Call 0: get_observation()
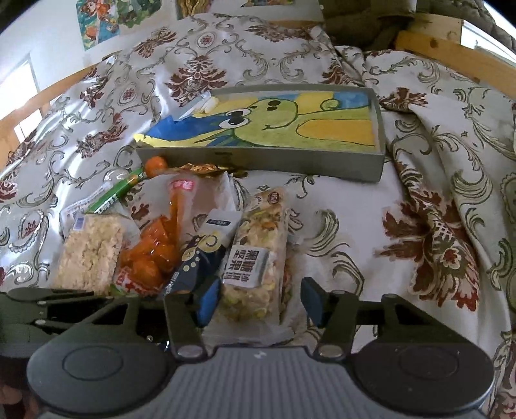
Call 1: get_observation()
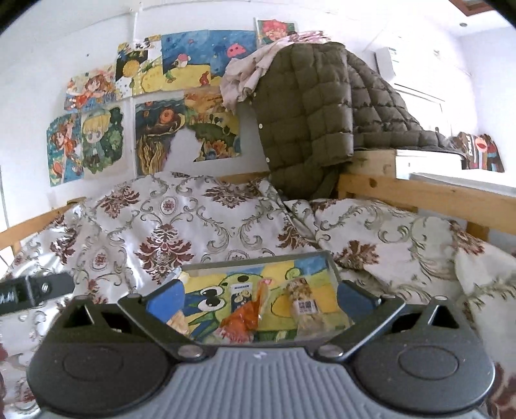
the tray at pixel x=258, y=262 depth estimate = 21.3 inches
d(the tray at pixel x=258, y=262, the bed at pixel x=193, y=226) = 9.8 inches
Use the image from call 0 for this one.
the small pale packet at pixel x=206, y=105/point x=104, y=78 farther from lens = Point x=104, y=78
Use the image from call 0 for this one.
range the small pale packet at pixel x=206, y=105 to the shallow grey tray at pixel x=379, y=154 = 15.6 inches
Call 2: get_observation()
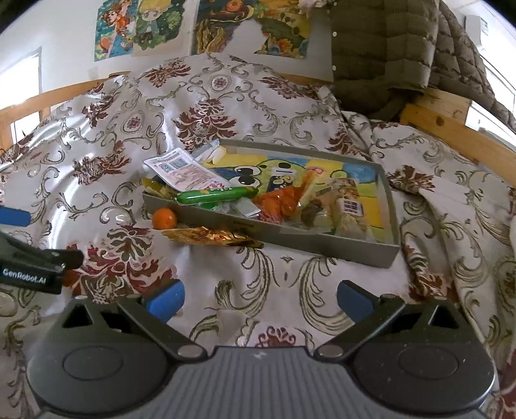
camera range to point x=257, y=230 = 11.0 inches
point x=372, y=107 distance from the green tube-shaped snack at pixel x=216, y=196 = 24.6 inches
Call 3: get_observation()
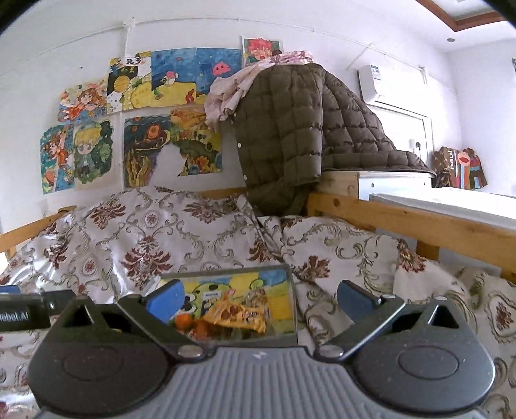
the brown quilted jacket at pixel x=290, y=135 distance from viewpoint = 30.3 inches
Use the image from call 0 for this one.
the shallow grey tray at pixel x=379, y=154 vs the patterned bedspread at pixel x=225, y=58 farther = The patterned bedspread
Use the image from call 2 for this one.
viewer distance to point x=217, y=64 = 25.9 inches
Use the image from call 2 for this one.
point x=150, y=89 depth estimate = 22.9 inches
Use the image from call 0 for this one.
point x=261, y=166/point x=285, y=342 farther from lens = Point x=261, y=166
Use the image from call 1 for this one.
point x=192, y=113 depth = 41.9 inches
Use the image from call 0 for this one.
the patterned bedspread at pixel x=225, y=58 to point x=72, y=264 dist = 23.5 inches
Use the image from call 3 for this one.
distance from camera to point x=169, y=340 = 2.3 inches
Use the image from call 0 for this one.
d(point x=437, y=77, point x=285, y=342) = 19.3 inches
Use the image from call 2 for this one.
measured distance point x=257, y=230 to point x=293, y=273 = 2.7 inches
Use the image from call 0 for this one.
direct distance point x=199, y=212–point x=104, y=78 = 29.2 inches
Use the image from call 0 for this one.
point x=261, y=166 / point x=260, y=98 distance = 10.4 inches
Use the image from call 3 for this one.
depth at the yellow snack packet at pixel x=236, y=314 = 14.9 inches
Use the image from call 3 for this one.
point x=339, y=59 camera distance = 51.6 inches
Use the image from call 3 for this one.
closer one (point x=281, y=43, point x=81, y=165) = Point x=81, y=165
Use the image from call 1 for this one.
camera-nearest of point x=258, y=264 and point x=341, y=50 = Point x=258, y=264
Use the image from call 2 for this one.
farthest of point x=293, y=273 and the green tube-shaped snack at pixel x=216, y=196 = The green tube-shaped snack at pixel x=216, y=196
